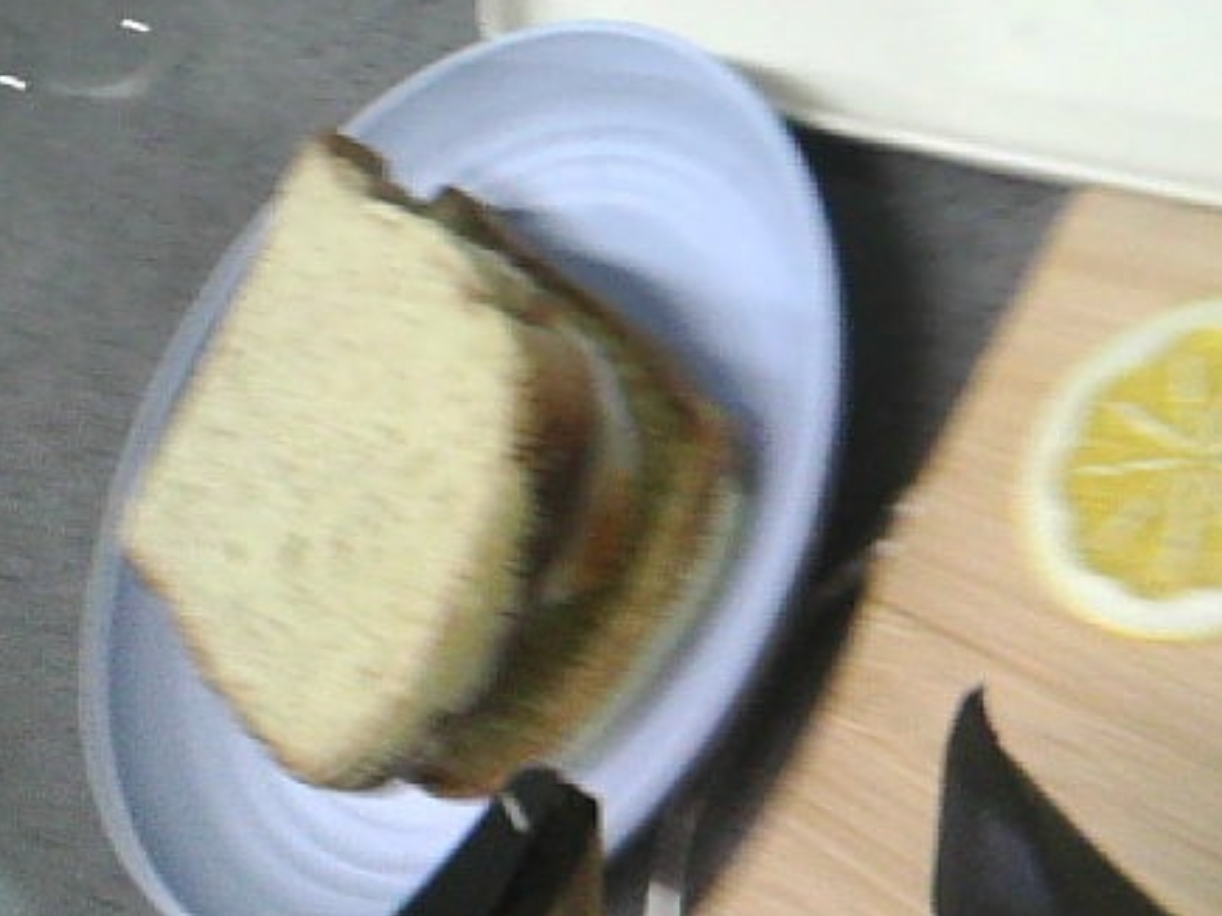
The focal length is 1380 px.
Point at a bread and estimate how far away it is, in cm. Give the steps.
Pixel: (434, 507)
Endpoints: (307, 777), (551, 268)
Size in the image = √((551 − 307)² + (777 − 268)²) = 564 px
Actual size ≈ 11.8 cm
Distance from the camera = focal length × actual size / size in the image = 1380 × 11.8 / 564 = 28.9 cm
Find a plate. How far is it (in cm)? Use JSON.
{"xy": [633, 155], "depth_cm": 32.9}
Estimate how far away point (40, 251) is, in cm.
50.8
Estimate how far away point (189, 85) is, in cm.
48.3
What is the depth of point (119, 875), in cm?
37.9
